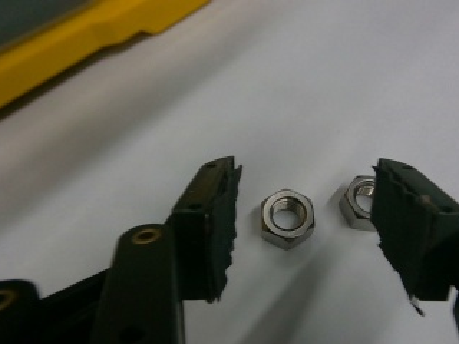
the nut @ x=286, y=201_width:
2.0 cm.
greater camera distance (the nut @ x=286, y=201, the yellow organizer @ x=101, y=26):
The yellow organizer.
